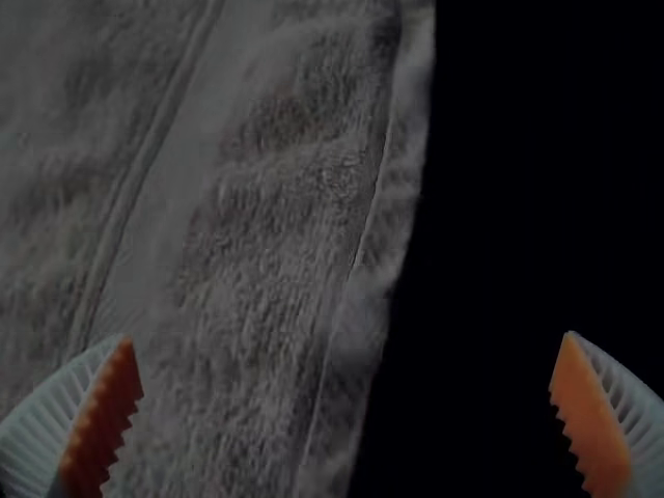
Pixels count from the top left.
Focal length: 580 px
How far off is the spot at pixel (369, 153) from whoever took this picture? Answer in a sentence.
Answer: The range from the camera to the spot at pixel (369, 153) is 16.4 centimetres.
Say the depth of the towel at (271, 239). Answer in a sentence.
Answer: The z-distance from the camera to the towel at (271, 239) is 15.6 centimetres.
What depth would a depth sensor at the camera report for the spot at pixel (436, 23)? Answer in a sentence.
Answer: The spot at pixel (436, 23) lies at roughly 18.7 centimetres from the camera.
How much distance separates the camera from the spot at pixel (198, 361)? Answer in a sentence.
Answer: From where the picture was taken, the spot at pixel (198, 361) is about 14.7 centimetres away.
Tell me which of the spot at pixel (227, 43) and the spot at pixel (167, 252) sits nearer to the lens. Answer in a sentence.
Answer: Depth-wise, of the spot at pixel (227, 43) and the spot at pixel (167, 252), the nearer is the spot at pixel (167, 252).
